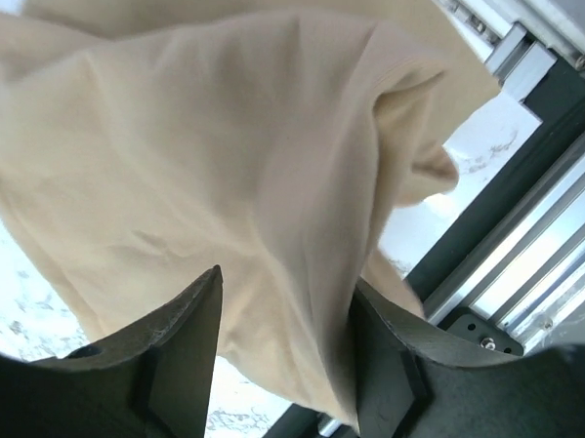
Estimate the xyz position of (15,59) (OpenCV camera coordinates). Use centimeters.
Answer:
(-13.5, -7.8, 18.3)

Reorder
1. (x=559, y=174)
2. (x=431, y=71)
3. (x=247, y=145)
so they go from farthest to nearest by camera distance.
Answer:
(x=559, y=174), (x=247, y=145), (x=431, y=71)

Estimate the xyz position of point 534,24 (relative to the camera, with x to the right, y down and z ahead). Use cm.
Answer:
(16.1, -12.9, 25.6)

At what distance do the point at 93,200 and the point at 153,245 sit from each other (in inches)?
1.64

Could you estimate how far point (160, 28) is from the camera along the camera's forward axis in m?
0.200

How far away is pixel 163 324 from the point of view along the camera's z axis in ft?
0.298

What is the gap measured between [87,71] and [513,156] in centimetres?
27.4

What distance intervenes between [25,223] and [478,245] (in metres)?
0.307

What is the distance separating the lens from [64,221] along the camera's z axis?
8.46 inches

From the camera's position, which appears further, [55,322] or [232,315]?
[55,322]

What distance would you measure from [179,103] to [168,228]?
0.073 metres

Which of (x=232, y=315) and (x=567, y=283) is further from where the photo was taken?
(x=567, y=283)

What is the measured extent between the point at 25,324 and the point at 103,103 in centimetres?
21.8

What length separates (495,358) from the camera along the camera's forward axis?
72 millimetres

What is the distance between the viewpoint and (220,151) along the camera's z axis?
0.189m

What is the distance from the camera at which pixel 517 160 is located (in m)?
0.276

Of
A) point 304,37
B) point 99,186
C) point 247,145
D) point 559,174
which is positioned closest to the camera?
point 304,37

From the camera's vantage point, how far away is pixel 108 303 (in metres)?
0.237

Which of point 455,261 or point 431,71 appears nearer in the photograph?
point 431,71

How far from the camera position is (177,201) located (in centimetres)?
20.3

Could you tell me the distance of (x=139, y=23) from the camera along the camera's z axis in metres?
0.198

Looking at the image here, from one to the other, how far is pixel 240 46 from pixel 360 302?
5.09 inches

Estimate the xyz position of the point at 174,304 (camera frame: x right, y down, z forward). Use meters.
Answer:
(-0.033, 0.024, 0.105)
